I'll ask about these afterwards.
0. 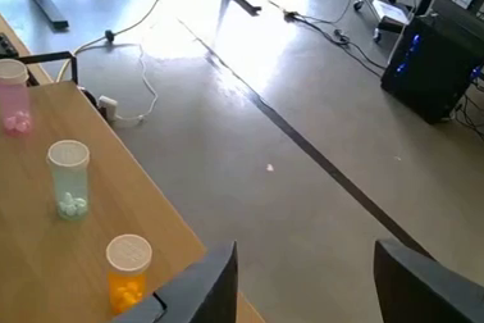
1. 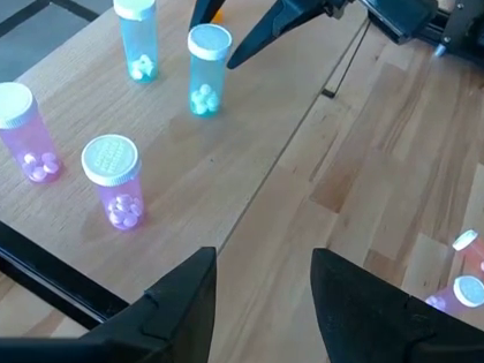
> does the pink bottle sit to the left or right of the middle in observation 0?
left
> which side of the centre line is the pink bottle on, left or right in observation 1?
left
